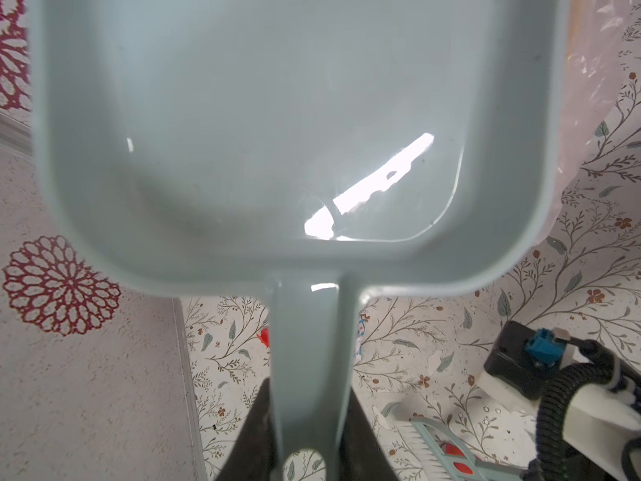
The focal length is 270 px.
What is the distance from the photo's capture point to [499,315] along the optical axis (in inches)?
13.96

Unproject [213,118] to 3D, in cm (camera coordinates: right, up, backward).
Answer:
(-2.7, 2.9, -6.6)

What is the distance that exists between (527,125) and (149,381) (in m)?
0.625

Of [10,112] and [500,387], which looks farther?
[10,112]

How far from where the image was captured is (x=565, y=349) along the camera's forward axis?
17.4 cm

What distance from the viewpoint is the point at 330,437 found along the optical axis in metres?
0.071

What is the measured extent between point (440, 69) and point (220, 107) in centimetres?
5.7

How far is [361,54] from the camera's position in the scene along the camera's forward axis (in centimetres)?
6.8

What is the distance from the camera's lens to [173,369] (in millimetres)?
545

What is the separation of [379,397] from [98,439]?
41.6cm

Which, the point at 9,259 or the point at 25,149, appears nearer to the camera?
the point at 9,259

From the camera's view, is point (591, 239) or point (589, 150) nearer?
point (591, 239)

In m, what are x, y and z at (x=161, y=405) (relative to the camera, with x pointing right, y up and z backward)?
(-0.300, -0.291, -0.490)

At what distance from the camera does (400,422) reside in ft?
1.182

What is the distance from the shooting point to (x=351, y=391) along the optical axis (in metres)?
0.083

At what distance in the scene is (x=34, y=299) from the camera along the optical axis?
381 millimetres

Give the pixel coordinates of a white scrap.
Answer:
(358, 346)

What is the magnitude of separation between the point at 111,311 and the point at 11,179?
0.864 feet
